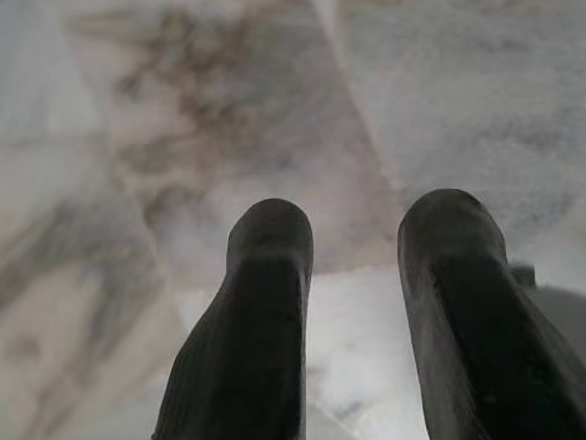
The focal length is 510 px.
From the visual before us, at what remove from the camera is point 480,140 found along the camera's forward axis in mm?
576

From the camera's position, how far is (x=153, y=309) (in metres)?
0.655

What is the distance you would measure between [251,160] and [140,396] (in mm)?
335

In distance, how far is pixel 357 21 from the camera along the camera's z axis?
1.932ft

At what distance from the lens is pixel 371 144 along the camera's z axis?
1.957 feet

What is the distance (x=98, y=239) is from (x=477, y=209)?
0.634 m

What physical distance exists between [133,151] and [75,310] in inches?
8.60

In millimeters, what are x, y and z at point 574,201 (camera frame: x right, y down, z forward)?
(323, -21, 566)

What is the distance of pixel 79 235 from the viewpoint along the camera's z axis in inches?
26.10

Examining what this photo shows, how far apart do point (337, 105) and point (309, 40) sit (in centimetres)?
8.5

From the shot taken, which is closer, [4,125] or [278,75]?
[278,75]

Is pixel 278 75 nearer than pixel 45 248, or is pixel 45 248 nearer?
pixel 278 75

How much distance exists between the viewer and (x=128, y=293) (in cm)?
65.8

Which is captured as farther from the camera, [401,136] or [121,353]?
[121,353]

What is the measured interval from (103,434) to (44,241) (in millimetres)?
261

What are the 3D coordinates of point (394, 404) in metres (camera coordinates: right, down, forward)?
(0.123, 0.223, 0.618)

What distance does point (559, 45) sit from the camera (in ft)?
1.824

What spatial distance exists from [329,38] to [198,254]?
30.7cm

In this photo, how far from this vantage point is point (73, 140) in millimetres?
655

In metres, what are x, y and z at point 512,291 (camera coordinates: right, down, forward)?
(0.032, 0.010, 0.073)

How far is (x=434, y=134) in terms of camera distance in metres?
0.584
